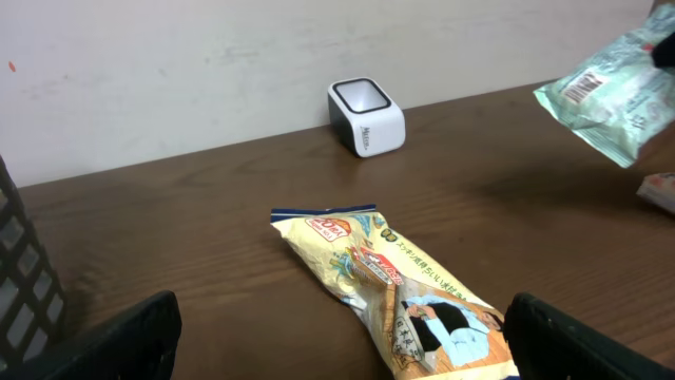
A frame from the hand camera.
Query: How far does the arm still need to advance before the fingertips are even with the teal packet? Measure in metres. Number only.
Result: 0.177
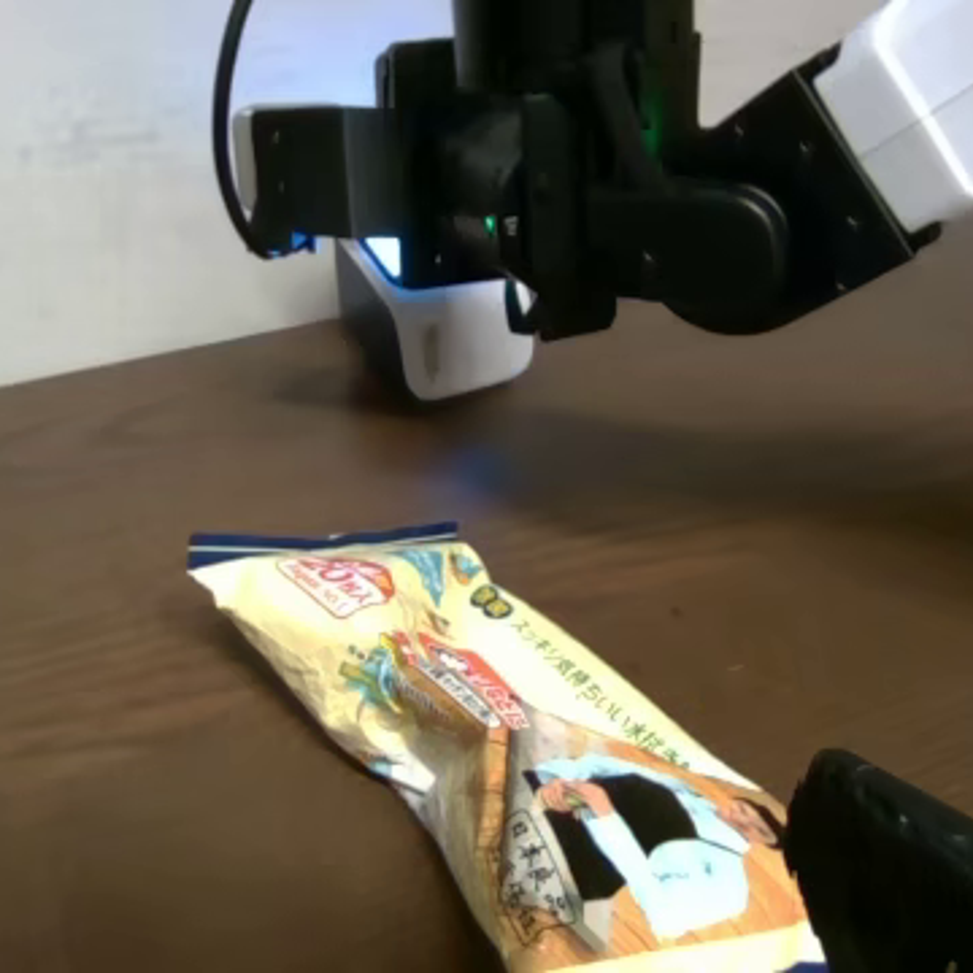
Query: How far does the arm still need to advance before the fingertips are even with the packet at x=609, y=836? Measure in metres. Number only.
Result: 0.075
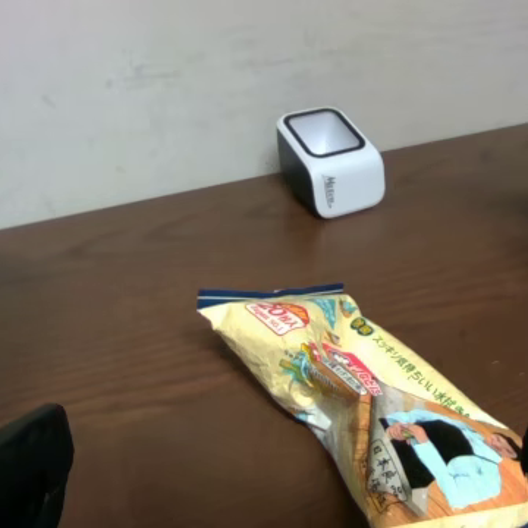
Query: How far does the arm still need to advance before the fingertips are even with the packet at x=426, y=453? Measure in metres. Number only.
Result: 0.076
